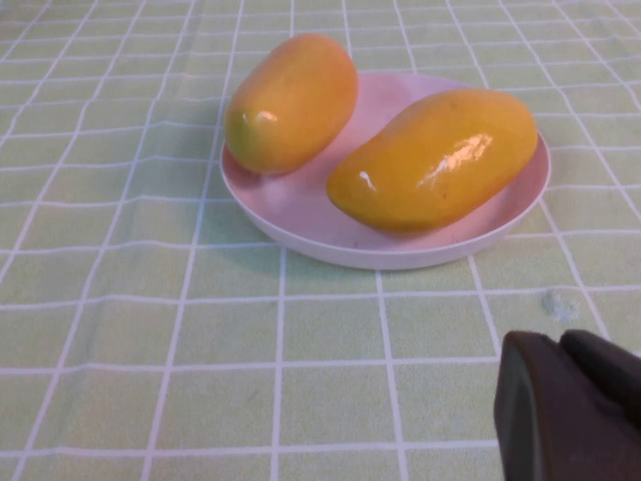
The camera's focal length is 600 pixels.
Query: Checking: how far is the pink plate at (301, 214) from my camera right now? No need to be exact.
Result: The pink plate at (301, 214) has a depth from the camera of 0.34 m.
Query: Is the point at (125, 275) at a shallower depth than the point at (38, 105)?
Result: Yes.
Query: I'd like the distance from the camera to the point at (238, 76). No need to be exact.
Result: The range from the camera to the point at (238, 76) is 0.47 m.
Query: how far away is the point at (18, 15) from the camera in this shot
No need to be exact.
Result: The photo places the point at (18, 15) at a depth of 0.58 m.
